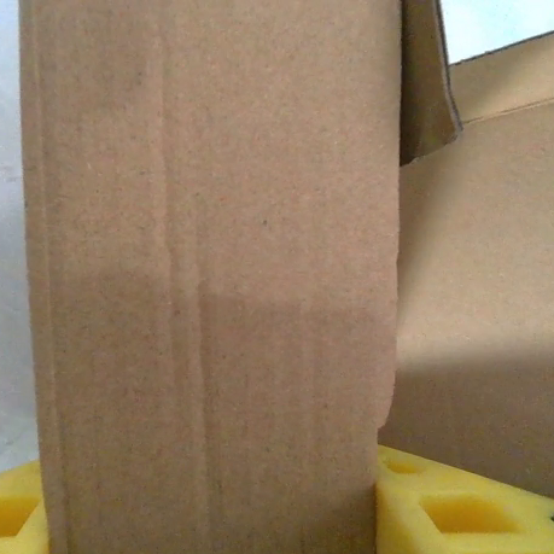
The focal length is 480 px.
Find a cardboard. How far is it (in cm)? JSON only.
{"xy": [213, 153], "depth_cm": 5.9}
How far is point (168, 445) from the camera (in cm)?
6.0
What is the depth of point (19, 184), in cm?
17.6
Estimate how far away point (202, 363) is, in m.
0.06
